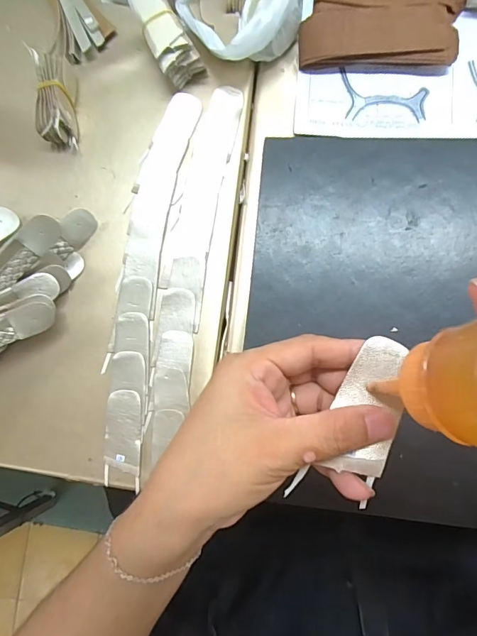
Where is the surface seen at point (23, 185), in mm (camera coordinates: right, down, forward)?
(-209, -129, 390)

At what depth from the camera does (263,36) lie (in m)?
0.338

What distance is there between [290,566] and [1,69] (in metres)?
0.560

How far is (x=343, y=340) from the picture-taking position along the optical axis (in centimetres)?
20.3

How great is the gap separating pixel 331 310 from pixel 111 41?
34.4cm

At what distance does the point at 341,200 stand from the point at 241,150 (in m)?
0.109

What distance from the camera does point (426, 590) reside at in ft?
1.114

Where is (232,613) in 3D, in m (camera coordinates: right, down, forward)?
(-0.005, 0.255, 0.345)

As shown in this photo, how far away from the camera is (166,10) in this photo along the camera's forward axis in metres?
0.351

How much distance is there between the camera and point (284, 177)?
34.4 cm

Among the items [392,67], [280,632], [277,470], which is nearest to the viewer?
[277,470]

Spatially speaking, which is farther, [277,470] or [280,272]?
[280,272]

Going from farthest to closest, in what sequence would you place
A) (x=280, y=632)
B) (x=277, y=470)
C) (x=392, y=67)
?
(x=392, y=67), (x=280, y=632), (x=277, y=470)

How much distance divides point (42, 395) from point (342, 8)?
17.28 inches

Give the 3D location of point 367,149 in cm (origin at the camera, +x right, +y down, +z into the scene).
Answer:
(10.8, -14.2, 33.7)

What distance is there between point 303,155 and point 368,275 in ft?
0.386

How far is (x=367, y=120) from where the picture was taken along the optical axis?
1.186 feet

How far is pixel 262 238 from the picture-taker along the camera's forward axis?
0.340 meters

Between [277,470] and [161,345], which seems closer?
[277,470]

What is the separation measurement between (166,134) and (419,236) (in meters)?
0.246

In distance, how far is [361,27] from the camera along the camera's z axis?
348mm

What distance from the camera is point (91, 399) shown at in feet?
1.168
